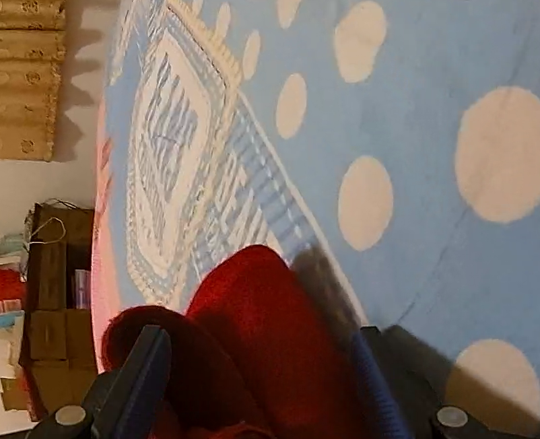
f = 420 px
Of the brown shelf at <50, 304> and pixel <346, 42>, the lower depth value goes to pixel <346, 42>.
For pixel <205, 357> versus the blanket at <522, 68>, closer to the camera is the blanket at <522, 68>.
How much farther pixel <135, 40> is than pixel <495, 365> from the camera: 56.8 centimeters.
The red pants at <273, 411> lies at roughly 12.1 centimeters from the camera.
The vector from the blanket at <522, 68> to the brown shelf at <50, 304> has a length of 215.5 centimeters.
From the lens, pixel <71, 101> is about 203.9 centimeters away.
From the viewpoint of this photo, pixel <268, 354> is 13.5 centimeters away.
Looking through the camera, pixel <450, 409> is about 7.6 centimeters away.
